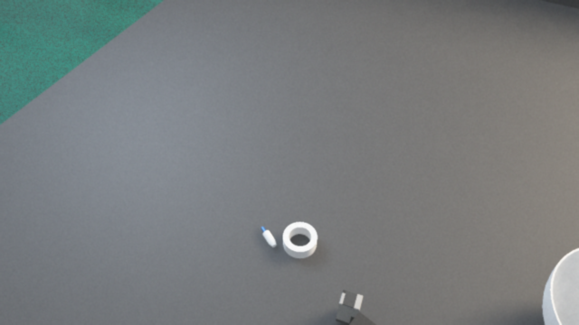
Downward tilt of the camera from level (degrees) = 49
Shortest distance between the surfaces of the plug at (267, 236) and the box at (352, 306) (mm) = 122
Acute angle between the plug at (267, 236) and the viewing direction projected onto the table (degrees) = 31
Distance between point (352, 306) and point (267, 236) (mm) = 166
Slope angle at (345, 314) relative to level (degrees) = 90
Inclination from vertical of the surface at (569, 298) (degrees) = 41
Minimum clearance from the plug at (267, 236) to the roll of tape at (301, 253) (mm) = 10
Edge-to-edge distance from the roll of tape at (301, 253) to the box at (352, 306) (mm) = 83
